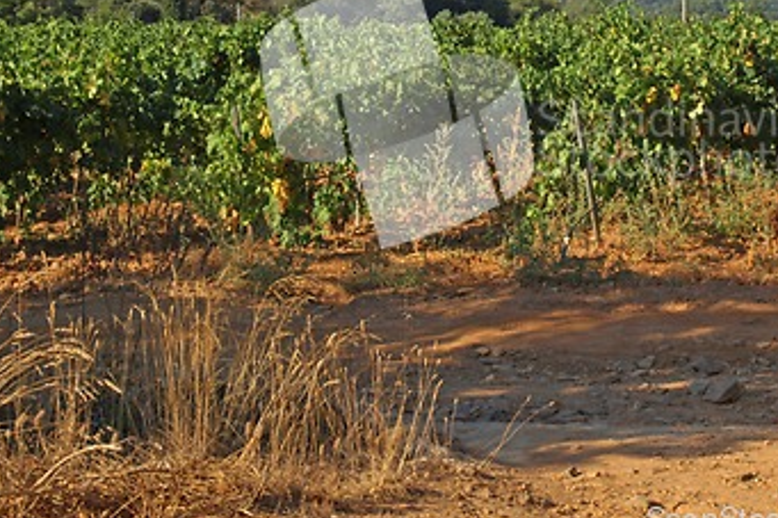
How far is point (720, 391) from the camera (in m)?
6.961
